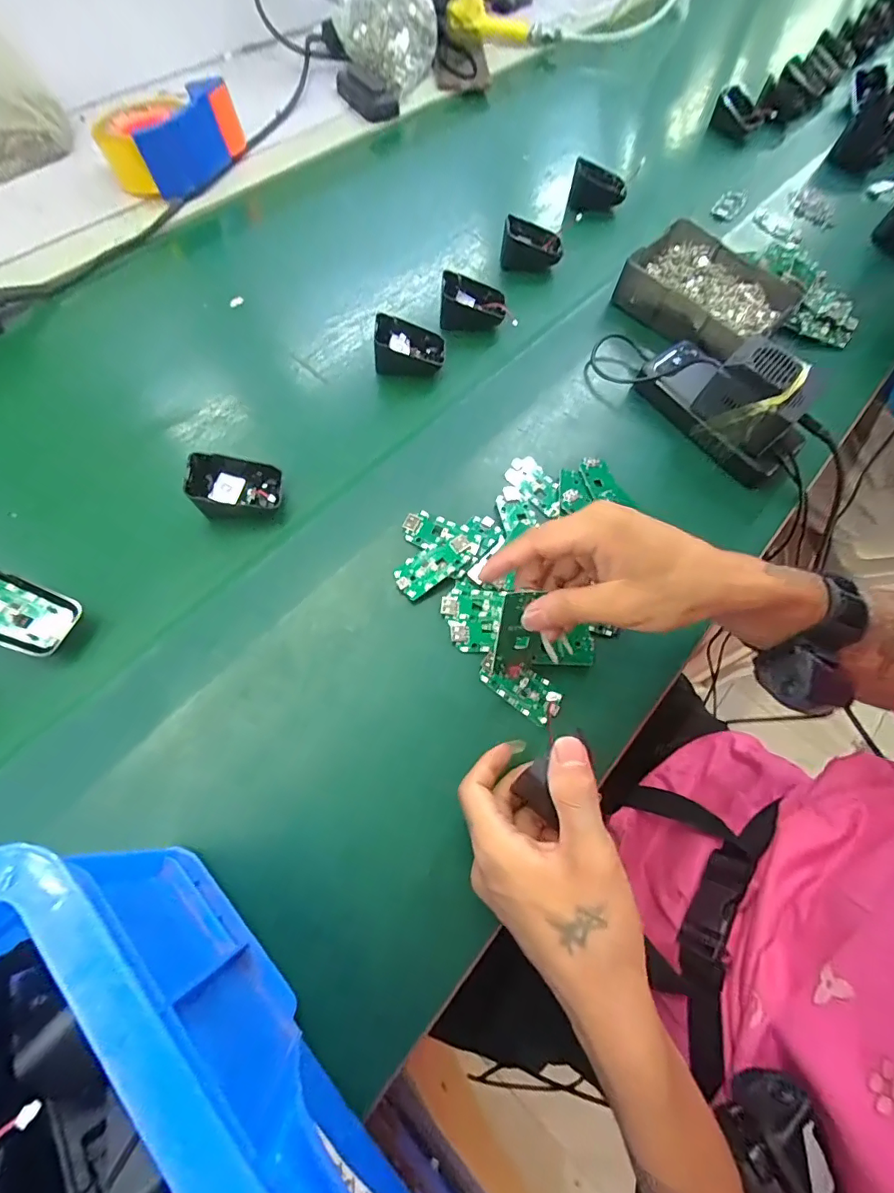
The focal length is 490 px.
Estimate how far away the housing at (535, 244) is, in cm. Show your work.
Edge pixels: (501, 248), (562, 248)
True span ≈ 6.9 cm
Apparent span = 562 - 501 = 61 px
Distance = focal length * true span / apparent span = 490 * 6.9 / 61 = 55.4 cm
